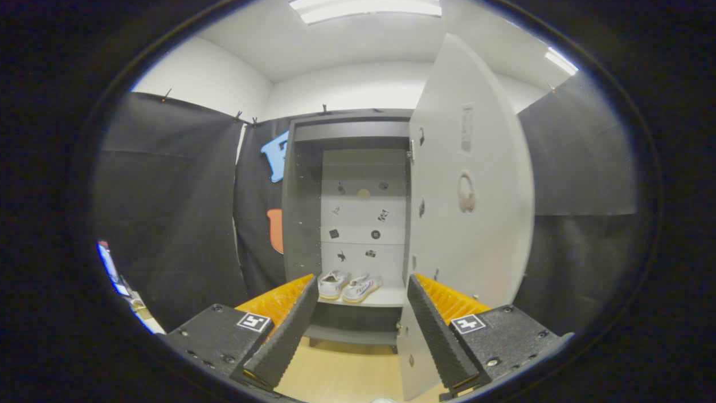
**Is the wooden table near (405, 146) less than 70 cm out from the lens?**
I don't see any wooden table in this image.

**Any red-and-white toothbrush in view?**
No.

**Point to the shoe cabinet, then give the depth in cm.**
(302, 203), 59 cm

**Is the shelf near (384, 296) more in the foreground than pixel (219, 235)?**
Yes.

